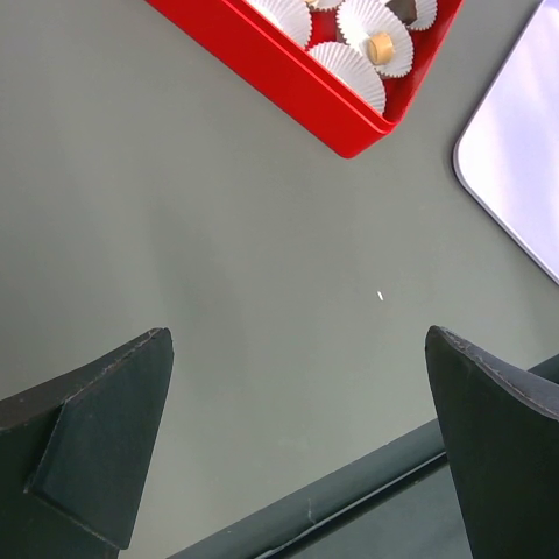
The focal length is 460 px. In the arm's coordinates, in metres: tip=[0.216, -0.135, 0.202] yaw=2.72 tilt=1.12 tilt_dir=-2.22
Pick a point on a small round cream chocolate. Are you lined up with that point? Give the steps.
Small round cream chocolate: pixel (380, 49)
Where the gripper would land, going straight down: (188, 355)
Offset right in the image ≈ 0.148 m
Offset up in the image ≈ 0.268 m
Image right, in the arm's axes = (cos(yaw), sin(yaw)) = (cos(2.72), sin(2.72)) = (-0.912, 0.409)
Image up, in the arm's axes = (-sin(yaw), cos(yaw)) = (-0.409, -0.912)
Move = offset right × image right + offset up × image up = 0.148 × (-0.912, 0.409) + 0.268 × (-0.409, -0.912) = (-0.245, -0.184) m
Target = tip + move = (0.216, -0.135) + (-0.245, -0.184) = (-0.029, -0.319) m
Length of the move = √((-0.245)² + (-0.184)²) = 0.306 m
Lined up (within 0.02 m)? 0.306 ≥ 0.02, so no
